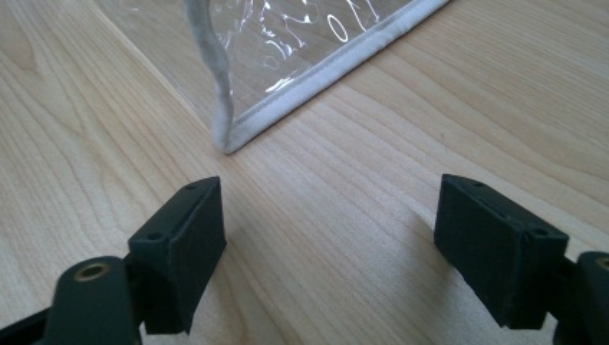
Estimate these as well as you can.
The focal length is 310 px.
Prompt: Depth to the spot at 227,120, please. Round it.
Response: Roughly 12 cm from the viewpoint.

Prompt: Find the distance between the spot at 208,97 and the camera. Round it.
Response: 14 cm from the camera.

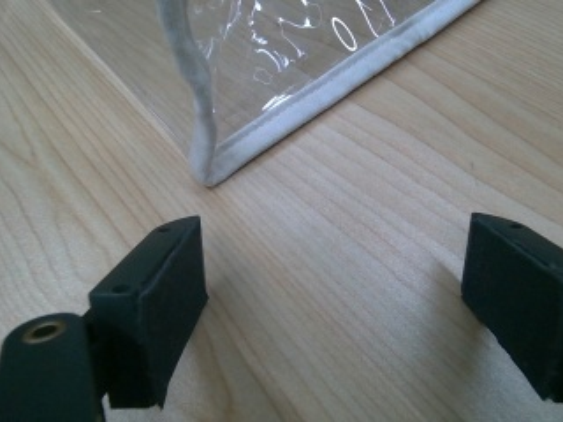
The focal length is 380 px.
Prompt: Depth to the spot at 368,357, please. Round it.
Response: Roughly 10 cm from the viewpoint.

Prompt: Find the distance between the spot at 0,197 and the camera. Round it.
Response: 13 cm from the camera.

